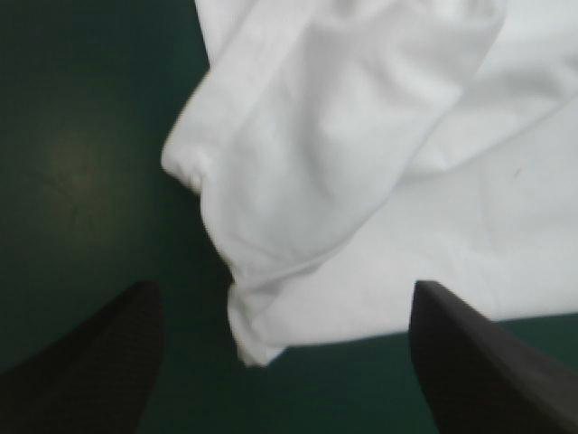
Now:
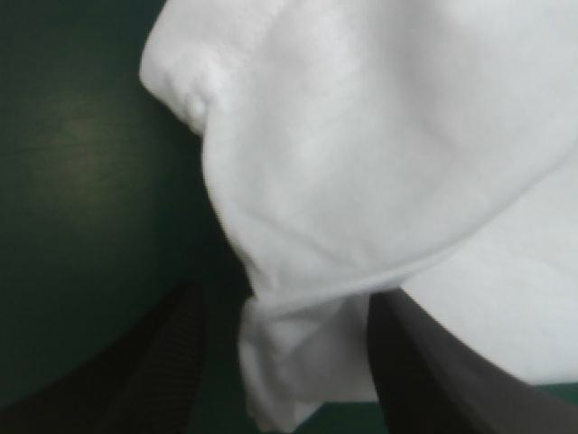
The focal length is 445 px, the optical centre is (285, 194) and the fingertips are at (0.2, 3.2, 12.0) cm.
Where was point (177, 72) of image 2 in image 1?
[183, 160]
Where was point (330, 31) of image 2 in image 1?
[268, 134]
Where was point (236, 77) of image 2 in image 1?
[217, 162]
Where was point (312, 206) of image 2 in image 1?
[263, 231]
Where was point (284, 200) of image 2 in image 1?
[249, 228]
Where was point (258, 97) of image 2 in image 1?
[230, 173]
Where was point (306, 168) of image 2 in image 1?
[259, 210]
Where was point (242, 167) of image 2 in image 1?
[223, 212]
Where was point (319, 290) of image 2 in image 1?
[269, 276]
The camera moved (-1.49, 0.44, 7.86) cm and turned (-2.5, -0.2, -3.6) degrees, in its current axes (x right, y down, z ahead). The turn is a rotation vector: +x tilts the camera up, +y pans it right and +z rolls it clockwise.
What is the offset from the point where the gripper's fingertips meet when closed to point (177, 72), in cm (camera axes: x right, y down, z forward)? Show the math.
Same point in image 1: (183, 160)
Lens distortion: small
With the camera's turn undone = (183, 160) rotated by (2.5, 0.2, 3.6) degrees = (187, 134)
Shift in y = 134 - 72 = 62 px
Pixels from centre = 134 - 194 = -60 px
Depth = (focal length * move down - pixels from centre * move ahead) / shift = (445 * 0.44 - (-60) * 7.86) / 62 = (195.8 - (-471.6)) / 62 = 667.4 / 62 = 10.8 cm
Right of the camera = (x - centre x) * depth / focal length = (177 - 285) * 10.8 / 445 = -2.6 cm
Down from the camera = (y - centre y) * depth / focal length = (72 - 194) * 10.8 / 445 = -3.0 cm
From the fingertips = (right, down, depth) - fingertips = (-2.6, -3.0, 10.8) - (0.2, 3.2, 12.0) = (-2.8, -6.2, -1.2) cm
Would the fingertips close on that exact spot? no
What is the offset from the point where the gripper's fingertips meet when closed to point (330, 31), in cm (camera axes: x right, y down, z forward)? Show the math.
Same point in image 1: (268, 134)
Lens distortion: small
With the camera's turn undone = (268, 134) rotated by (2.5, 0.2, 3.6) degrees = (274, 113)
Shift in y = 113 - 31 = 82 px
Pixels from centre = 113 - 194 = -81 px
Depth = (focal length * move down - pixels from centre * move ahead) / shift = (445 * 0.44 - (-81) * 7.86) / 82 = (195.8 - (-636.66)) / 82 = 832.46 / 82 = 10.2 cm
Right of the camera = (x - centre x) * depth / focal length = (330 - 285) * 10.2 / 445 = 1.0 cm
Down from the camera = (y - centre y) * depth / focal length = (31 - 194) * 10.2 / 445 = -3.7 cm
From the fingertips = (right, down, depth) - fingertips = (1.0, -3.7, 10.2) - (0.2, 3.2, 12.0) = (0.8, -6.9, -1.8) cm
Would the fingertips close on that exact spot? no
